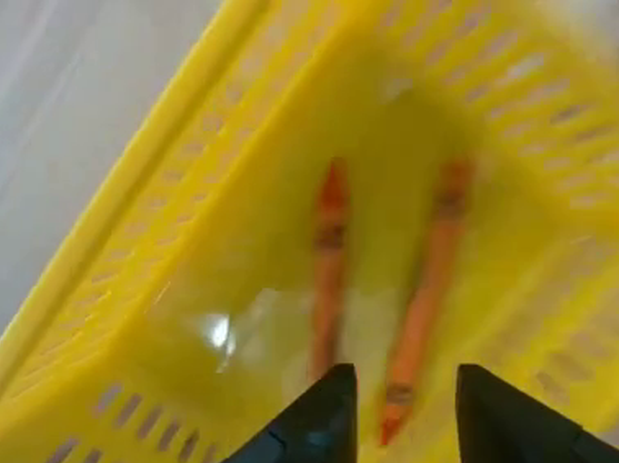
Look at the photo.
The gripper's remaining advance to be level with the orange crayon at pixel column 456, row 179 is 5.8 cm.
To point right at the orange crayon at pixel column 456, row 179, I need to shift 1.6 cm to the right and 3.6 cm up.
